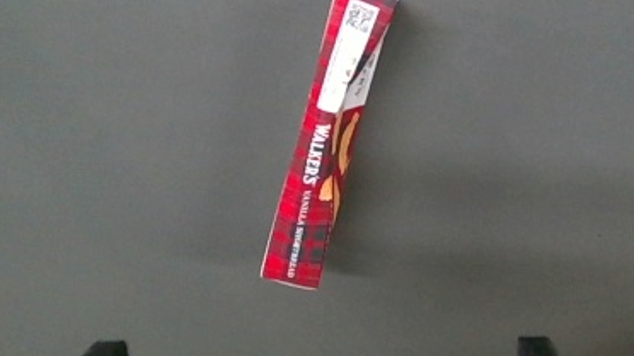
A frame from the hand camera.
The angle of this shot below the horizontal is 74°.
